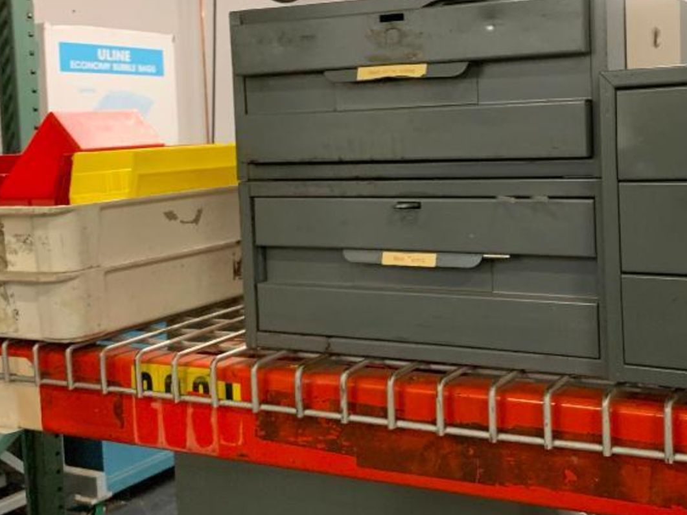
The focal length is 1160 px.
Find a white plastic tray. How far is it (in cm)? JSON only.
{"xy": [61, 232], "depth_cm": 159.0}
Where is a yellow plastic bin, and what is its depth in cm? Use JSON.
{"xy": [150, 171], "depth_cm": 168.4}
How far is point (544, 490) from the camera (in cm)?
143.7
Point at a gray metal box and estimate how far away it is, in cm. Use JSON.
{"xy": [452, 78], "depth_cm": 149.1}
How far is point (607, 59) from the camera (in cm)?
143.8
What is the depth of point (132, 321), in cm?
166.4
